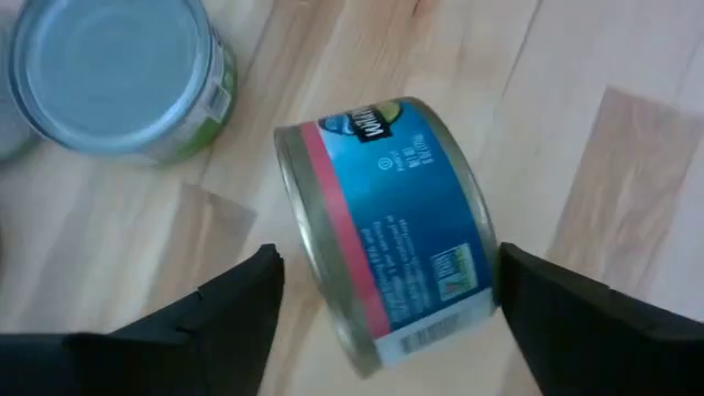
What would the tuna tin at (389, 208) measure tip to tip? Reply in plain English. It measures roughly 6.5 cm.
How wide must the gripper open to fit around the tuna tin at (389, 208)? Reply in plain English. My estimate is 4.4 cm.
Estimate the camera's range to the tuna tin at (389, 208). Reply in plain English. About 8.4 cm from the camera.
